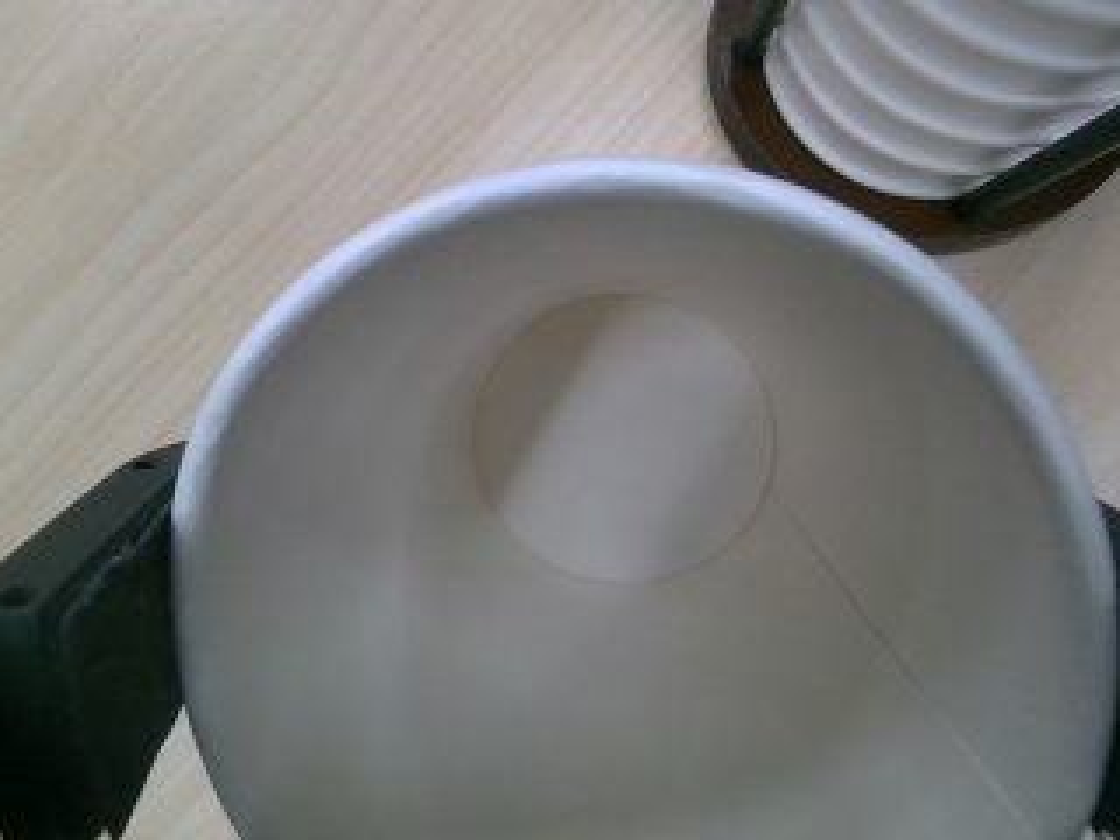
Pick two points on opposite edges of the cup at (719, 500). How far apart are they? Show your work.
Physical size ≈ 7.6 cm
Edges: (176, 500), (1093, 500)
Size in the image = 1093 - 176 = 917 px
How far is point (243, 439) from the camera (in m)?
0.071
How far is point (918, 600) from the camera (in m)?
0.077
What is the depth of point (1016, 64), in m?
0.130
